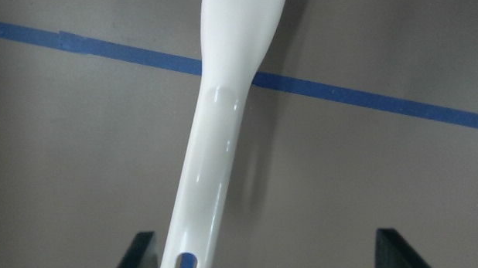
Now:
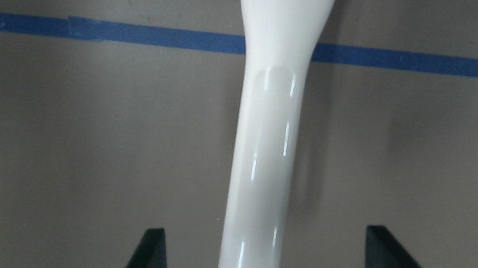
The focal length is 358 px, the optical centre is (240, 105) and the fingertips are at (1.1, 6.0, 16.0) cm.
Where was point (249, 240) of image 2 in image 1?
[191, 223]
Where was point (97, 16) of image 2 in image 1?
[84, 33]
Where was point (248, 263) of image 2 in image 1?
[189, 242]
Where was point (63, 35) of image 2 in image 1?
[53, 46]
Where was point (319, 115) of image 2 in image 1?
[265, 132]
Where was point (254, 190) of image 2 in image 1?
[198, 183]
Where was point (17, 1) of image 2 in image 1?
[16, 14]
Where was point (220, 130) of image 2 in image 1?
[180, 138]
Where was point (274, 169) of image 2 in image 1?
[218, 168]
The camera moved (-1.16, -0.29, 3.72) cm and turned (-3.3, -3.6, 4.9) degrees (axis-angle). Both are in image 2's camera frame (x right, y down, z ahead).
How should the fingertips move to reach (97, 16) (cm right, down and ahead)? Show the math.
Same point in image 1: (84, 33)
Lens distortion: small
Without the rotation = (84, 33) rotated by (3.3, 3.6, -4.9) degrees = (102, 26)
Disparity in y = 26 − 16 = 10 px
Pixels from centre = 26 − 105 = -79 px
Depth = (focal length × move down − pixels from centre × move ahead) ÷ disparity = (358 × (-0.29) − (-79) × 3.72) ÷ 10 = (-103.82 − (-293.88)) ÷ 10 = 190.06 ÷ 10 = 19.0 cm
Right of the camera = (x − centre x) × depth ÷ focal length = (97 − 240) × 19.0 ÷ 358 = -7.6 cm
Down from the camera = (y − centre y) × depth ÷ focal length = (16 − 105) × 19.0 ÷ 358 = -4.7 cm
Offset = (right, down, depth) − fingertips = (-7.6, -4.7, 19.0) − (1.1, 6.0, 16.0) = (-8.7, -10.7, 3.0) cm
Between the fingers? no
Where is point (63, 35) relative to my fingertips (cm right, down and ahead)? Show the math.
Same point in image 1: (53, 46)
Lens distortion: small, but the point shifts too little to triangulate reliably
Depth by eye ≈ 18.5 cm
Right of the camera = (x − centre x) × depth ÷ focal length = (63 − 240) × 18.5 ÷ 358 = -9.1 cm
Down from the camera = (y − centre y) × depth ÷ focal length = (35 − 105) × 18.5 ÷ 358 = -3.6 cm
Offset = (right, down, depth) − fingertips = (-9.1, -3.6, 18.5) − (1.1, 6.0, 16.0) = (-10.2, -9.6, 2.5) cm
Between the fingers? no
